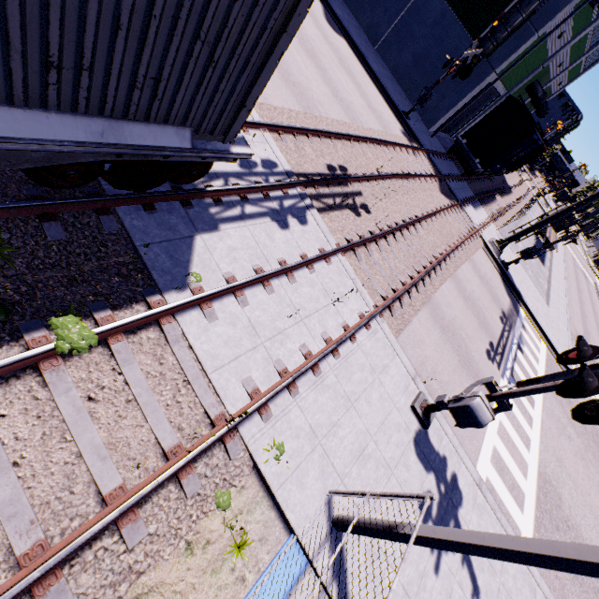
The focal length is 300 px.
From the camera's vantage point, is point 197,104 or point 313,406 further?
point 313,406

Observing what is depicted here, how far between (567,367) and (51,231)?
2600 centimetres

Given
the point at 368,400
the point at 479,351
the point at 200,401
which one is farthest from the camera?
the point at 479,351

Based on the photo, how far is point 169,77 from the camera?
3721 mm

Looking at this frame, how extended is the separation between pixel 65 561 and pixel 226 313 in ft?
12.1

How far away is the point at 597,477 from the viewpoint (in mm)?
14672

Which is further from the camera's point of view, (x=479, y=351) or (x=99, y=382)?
(x=479, y=351)

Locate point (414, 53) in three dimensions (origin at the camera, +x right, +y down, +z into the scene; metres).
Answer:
(8.64, -18.51, 22.56)

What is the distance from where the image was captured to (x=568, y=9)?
696 inches

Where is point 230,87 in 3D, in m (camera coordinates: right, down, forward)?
(-1.00, -3.08, 4.35)

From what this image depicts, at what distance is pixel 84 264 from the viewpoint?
15.1ft

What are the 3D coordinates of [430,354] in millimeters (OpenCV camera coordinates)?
(4384, 1825, 9984)

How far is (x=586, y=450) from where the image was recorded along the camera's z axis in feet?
50.3

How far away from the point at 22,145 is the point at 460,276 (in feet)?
52.5

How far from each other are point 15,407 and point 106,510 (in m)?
1.58

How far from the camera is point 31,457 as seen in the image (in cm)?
336

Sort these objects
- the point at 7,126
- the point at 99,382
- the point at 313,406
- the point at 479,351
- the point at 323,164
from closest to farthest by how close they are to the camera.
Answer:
the point at 7,126, the point at 99,382, the point at 313,406, the point at 323,164, the point at 479,351

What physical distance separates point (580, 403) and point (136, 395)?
7502 mm

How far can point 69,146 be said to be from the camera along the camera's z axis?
3582 millimetres

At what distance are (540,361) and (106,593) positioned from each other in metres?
20.8

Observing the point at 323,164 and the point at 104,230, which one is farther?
the point at 323,164

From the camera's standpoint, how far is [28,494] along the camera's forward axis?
10.6 feet

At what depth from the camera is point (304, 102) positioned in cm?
1227
